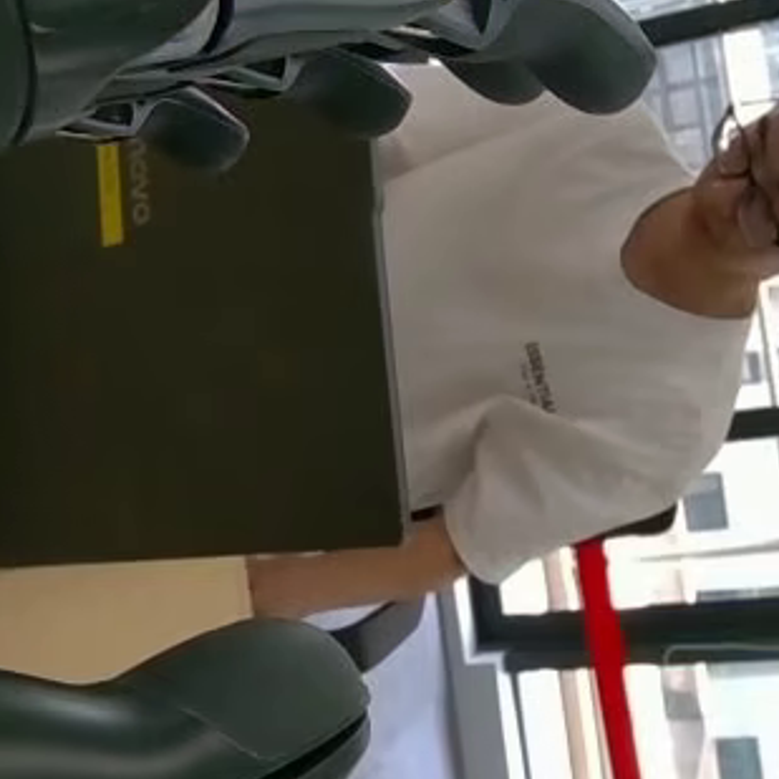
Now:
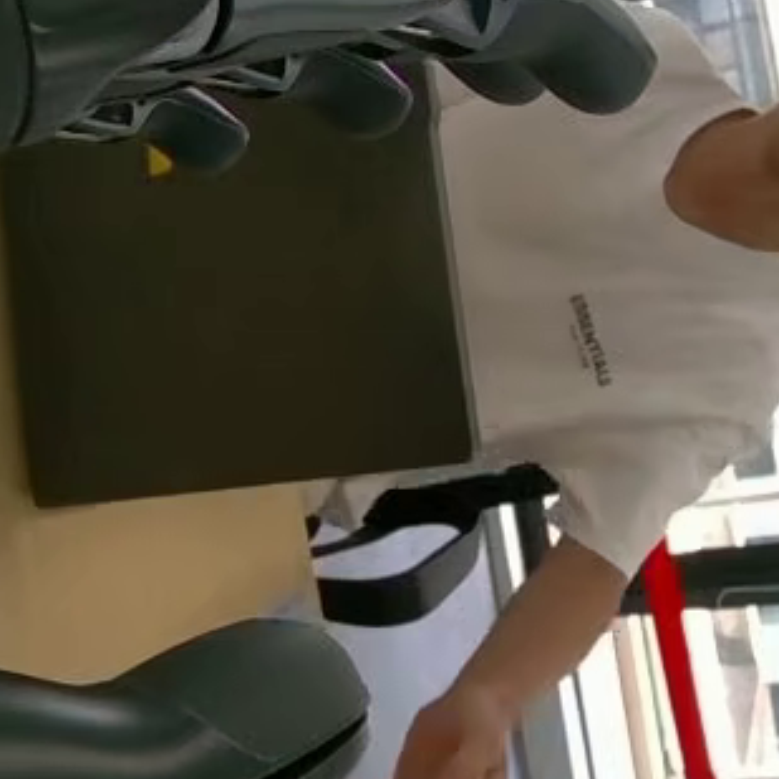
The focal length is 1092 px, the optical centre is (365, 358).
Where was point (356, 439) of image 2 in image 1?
[292, 514]
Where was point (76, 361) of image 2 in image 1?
[22, 421]
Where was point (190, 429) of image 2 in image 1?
[131, 495]
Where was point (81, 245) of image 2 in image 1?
[32, 307]
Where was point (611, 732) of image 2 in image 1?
out of view
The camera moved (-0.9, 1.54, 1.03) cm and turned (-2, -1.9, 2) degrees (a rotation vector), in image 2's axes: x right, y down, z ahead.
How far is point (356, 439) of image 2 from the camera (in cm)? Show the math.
Same point in image 1: (292, 514)
Lens distortion: small
Corrected for the turn = (292, 514) rotated by (2, 1.9, -2) degrees = (333, 477)
Shift in y = 477 - 439 = 38 px
Pixels from centre = 477 - 358 = 119 px
Depth = (focal length * move down - pixels from centre * move ahead) / shift = (1092 * 1.54 - 119 * 1.03) / 38 = (1681.68 - 122.57) / 38 = 1559.11 / 38 = 41.0 cm
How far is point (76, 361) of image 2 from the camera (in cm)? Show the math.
Same point in image 1: (22, 421)
Lens distortion: small
Corrected for the turn = (22, 421) rotated by (2, 1.9, -2) degrees = (64, 394)
Shift in y = 394 - 361 = 33 px
Pixels from centre = 394 - 358 = 36 px
Depth = (focal length * move down - pixels from centre * move ahead) / shift = (1092 * 1.54 - 36 * 1.03) / 33 = (1681.68 - 37.08) / 33 = 1644.6 / 33 = 49.8 cm
